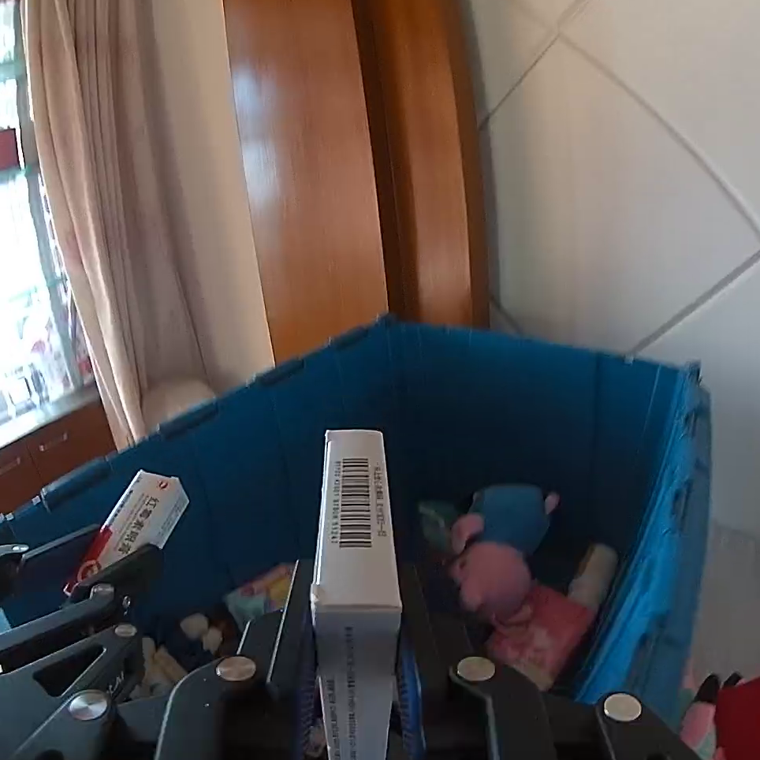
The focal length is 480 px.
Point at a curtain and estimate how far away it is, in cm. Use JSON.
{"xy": [92, 179], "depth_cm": 79.9}
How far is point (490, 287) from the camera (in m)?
0.689
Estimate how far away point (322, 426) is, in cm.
49.9
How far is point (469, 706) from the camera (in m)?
0.071
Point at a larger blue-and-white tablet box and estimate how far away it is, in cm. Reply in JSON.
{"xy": [356, 549], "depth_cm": 10.8}
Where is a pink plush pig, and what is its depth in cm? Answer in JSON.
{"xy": [486, 557], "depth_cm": 45.4}
